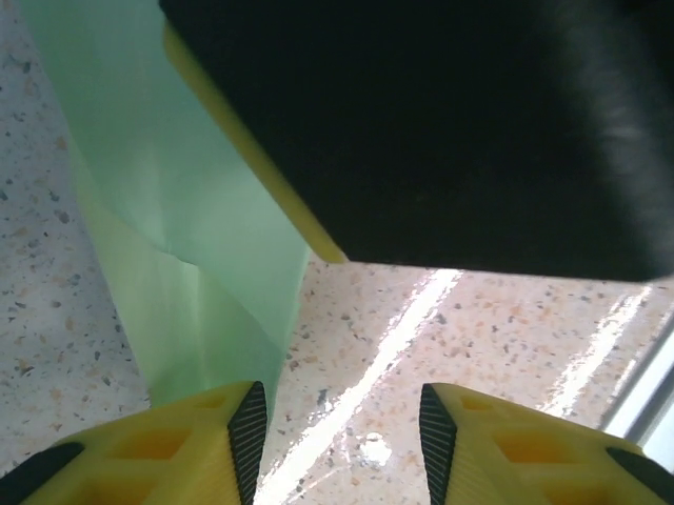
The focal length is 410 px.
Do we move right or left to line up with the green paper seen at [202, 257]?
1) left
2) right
1) left
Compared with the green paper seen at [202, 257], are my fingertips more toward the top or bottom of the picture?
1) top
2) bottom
2) bottom
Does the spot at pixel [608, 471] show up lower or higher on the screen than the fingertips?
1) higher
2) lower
2) lower
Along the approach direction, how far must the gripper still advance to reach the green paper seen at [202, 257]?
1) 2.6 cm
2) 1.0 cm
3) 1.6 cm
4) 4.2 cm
4) 4.2 cm
